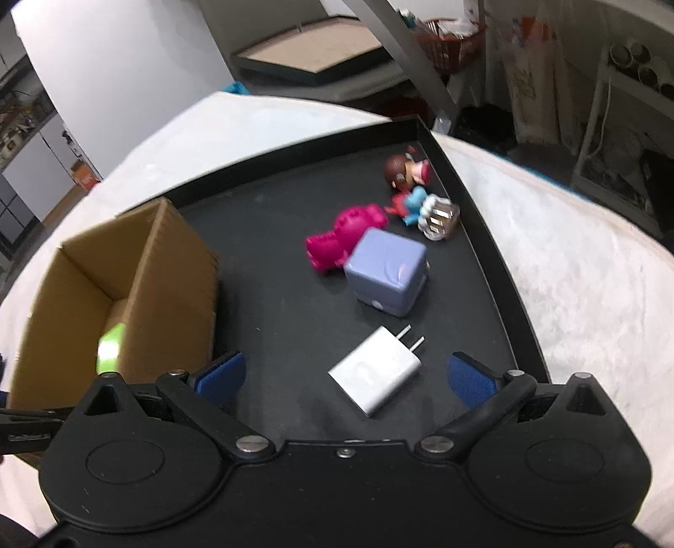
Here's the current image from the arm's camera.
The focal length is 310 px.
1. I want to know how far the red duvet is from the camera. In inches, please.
I can't spot any red duvet.
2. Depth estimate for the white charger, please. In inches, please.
The white charger lies at roughly 6.9 in from the camera.
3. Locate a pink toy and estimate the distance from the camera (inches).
<344, 234>, 8.8 in
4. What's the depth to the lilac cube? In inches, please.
Looking through the camera, the lilac cube is about 7.4 in away.
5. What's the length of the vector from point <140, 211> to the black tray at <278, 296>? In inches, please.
The straight-line distance between point <140, 211> and the black tray at <278, 296> is 5.0 in.
